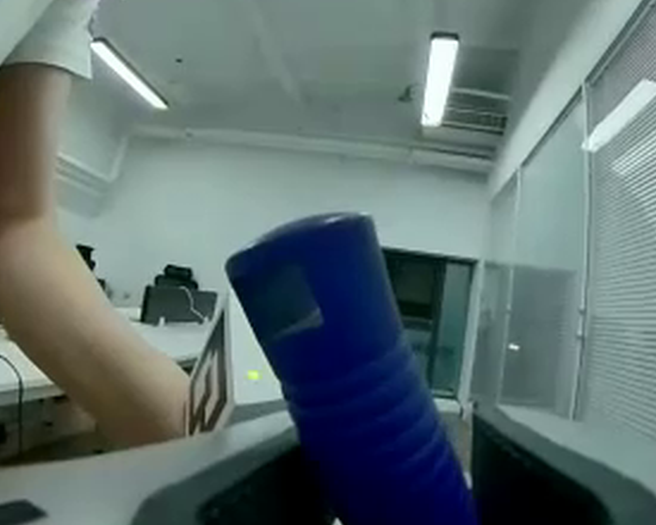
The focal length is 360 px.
Depth reading at the blue grip located at (361, 411) in metres? Answer: 0.08 meters
Which one is farther, camera-wise: point (471, 141) or point (633, 87)? Answer: point (471, 141)
Tell which is farther away: point (230, 130) or point (645, 184). Answer: point (230, 130)
i need the depth for point (506, 337)
Give it in metres. Answer: 2.78 meters
Could you check if point (349, 146) is closer to the camera than 11 meters? Answer: yep
please estimate depth for point (516, 249)
Give it in metres. Answer: 2.86 meters
How far is point (230, 130) from the blue grip located at (361, 411) in metres? Answer: 5.36 meters
